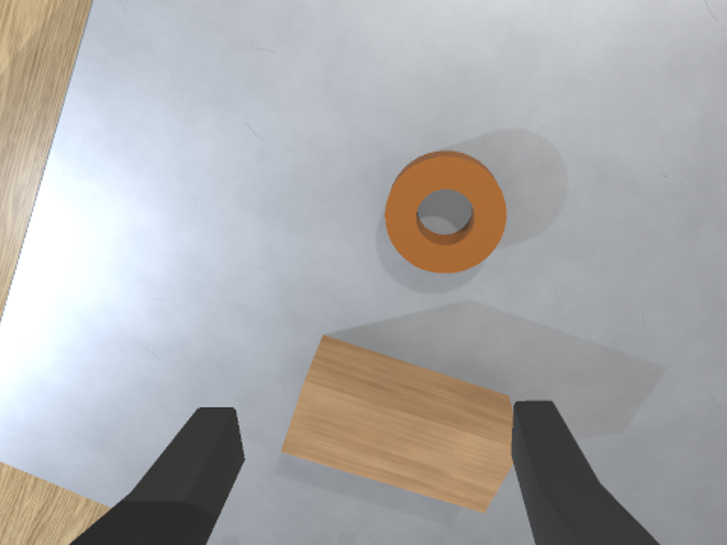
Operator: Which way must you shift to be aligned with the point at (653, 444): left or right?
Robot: right
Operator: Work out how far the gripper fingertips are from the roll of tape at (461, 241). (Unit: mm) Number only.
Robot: 175
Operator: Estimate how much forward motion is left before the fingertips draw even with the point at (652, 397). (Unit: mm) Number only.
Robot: 190
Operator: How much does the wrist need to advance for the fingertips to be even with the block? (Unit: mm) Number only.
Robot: 145
